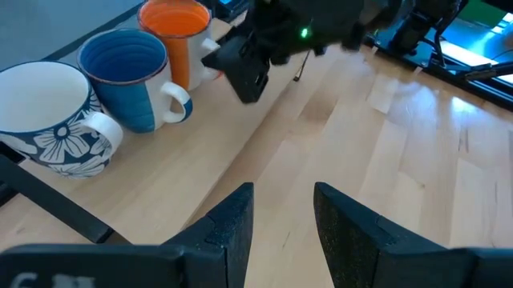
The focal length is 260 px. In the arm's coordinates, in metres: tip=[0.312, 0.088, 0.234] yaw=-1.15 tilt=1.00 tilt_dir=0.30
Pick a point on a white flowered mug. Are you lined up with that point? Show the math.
White flowered mug: pixel (58, 129)
Going straight down, the gripper lands at: (232, 285)
Error right in the picture: about -0.162 m
Error up in the picture: about 0.089 m
Picture right, in the arm's axes = (cos(yaw), sin(yaw)) = (cos(-1.15), sin(-1.15)) = (0.408, -0.913)
Picture up, in the arm's axes = (-sin(yaw), cos(yaw)) = (0.913, 0.408)
Move = error right * picture right + error up * picture up = -0.162 * (0.408, -0.913) + 0.089 * (0.913, 0.408) = (0.015, 0.184) m
New position = tip + move = (0.312, 0.088) + (0.015, 0.184) = (0.327, 0.272) m
Distance to move = sqrt(0.015^2 + 0.184^2) = 0.185 m
Lined up (within 0.02 m)? 0.185 >= 0.02, so no
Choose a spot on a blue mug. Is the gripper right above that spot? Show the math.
Blue mug: pixel (123, 62)
Going straight down, the gripper lands at: (232, 285)
Error right in the picture: about -0.152 m
Error up in the picture: about 0.213 m
Picture right, in the arm's axes = (cos(yaw), sin(yaw)) = (cos(-1.15), sin(-1.15)) = (0.408, -0.913)
Picture up, in the arm's axes = (-sin(yaw), cos(yaw)) = (0.913, 0.408)
Move = error right * picture right + error up * picture up = -0.152 * (0.408, -0.913) + 0.213 * (0.913, 0.408) = (0.132, 0.226) m
New position = tip + move = (0.312, 0.088) + (0.132, 0.226) = (0.444, 0.314) m
Distance to move = sqrt(0.132^2 + 0.226^2) = 0.262 m
Lined up (within 0.02 m)? 0.262 >= 0.02, so no
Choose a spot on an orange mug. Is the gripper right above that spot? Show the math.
Orange mug: pixel (175, 19)
Going straight down, the gripper lands at: (232, 285)
Error right in the picture: about -0.105 m
Error up in the picture: about 0.286 m
Picture right, in the arm's axes = (cos(yaw), sin(yaw)) = (cos(-1.15), sin(-1.15)) = (0.408, -0.913)
Picture up, in the arm's axes = (-sin(yaw), cos(yaw)) = (0.913, 0.408)
Move = error right * picture right + error up * picture up = -0.105 * (0.408, -0.913) + 0.286 * (0.913, 0.408) = (0.218, 0.213) m
New position = tip + move = (0.312, 0.088) + (0.218, 0.213) = (0.530, 0.301) m
Distance to move = sqrt(0.218^2 + 0.213^2) = 0.305 m
Lined up (within 0.02 m)? 0.305 >= 0.02, so no
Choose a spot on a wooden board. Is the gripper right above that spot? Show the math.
Wooden board: pixel (145, 195)
Going straight down, the gripper lands at: (232, 285)
Error right in the picture: about -0.109 m
Error up in the picture: about 0.083 m
Picture right, in the arm's axes = (cos(yaw), sin(yaw)) = (cos(-1.15), sin(-1.15)) = (0.408, -0.913)
Picture up, in the arm's axes = (-sin(yaw), cos(yaw)) = (0.913, 0.408)
Move = error right * picture right + error up * picture up = -0.109 * (0.408, -0.913) + 0.083 * (0.913, 0.408) = (0.031, 0.133) m
New position = tip + move = (0.312, 0.088) + (0.031, 0.133) = (0.343, 0.221) m
Distance to move = sqrt(0.031^2 + 0.133^2) = 0.137 m
Lined up (within 0.02 m)? 0.137 >= 0.02, so no
